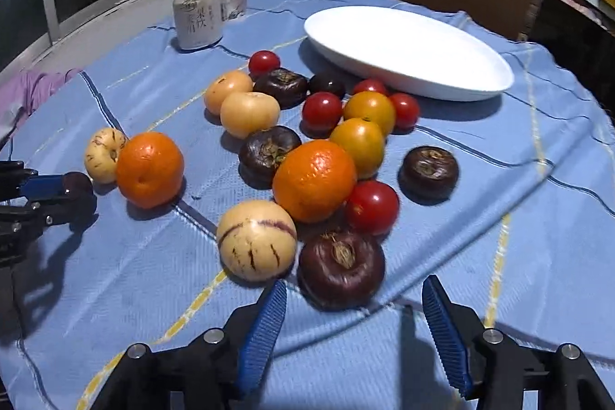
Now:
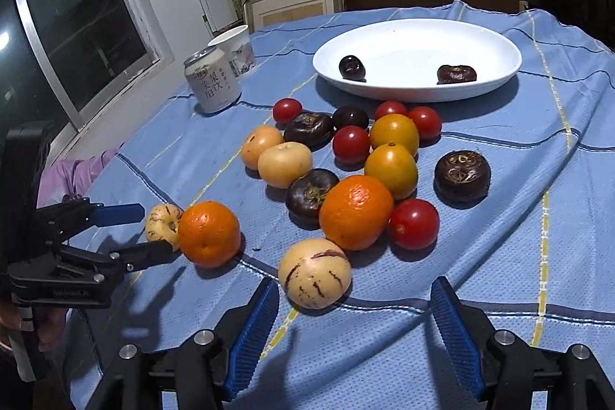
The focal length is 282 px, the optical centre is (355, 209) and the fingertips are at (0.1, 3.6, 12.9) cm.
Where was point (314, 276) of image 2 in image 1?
[252, 243]
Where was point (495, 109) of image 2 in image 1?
[474, 119]
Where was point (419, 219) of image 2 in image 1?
[379, 204]
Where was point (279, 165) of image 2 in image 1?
[245, 111]
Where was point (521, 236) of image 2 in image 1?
[478, 248]
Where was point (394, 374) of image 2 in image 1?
[341, 367]
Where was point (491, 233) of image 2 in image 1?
[451, 238]
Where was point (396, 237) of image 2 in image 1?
[351, 217]
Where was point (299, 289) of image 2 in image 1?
[232, 252]
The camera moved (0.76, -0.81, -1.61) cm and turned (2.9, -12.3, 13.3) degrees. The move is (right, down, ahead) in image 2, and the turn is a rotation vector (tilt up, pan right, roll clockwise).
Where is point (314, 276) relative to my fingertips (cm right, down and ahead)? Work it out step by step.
Same point in image 1: (252, 243)
Lens distortion: too large to triangulate
Depth: about 14.0 cm
Right of the camera = (x - centre x) * depth / focal length = (314 - 355) * 14.0 / 282 = -2.0 cm
Down from the camera = (y - centre y) * depth / focal length = (276 - 209) * 14.0 / 282 = 3.3 cm
From the fingertips = (right, down, depth) - fingertips = (-2.0, 3.3, 14.0) - (0.1, 3.6, 12.9) = (-2.1, -0.3, 1.1) cm
Would the fingertips close on that exact spot? maybe
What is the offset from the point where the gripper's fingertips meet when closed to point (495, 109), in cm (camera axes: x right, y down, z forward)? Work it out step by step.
Same point in image 1: (474, 119)
Lens distortion: too large to triangulate
Depth: about 24.7 cm
Right of the camera: about 14.1 cm
Down from the camera: about -10.1 cm
From the fingertips = (right, down, depth) - fingertips = (14.1, -10.1, 24.7) - (0.1, 3.6, 12.9) = (14.0, -13.7, 11.8) cm
Would the fingertips close on that exact spot? no
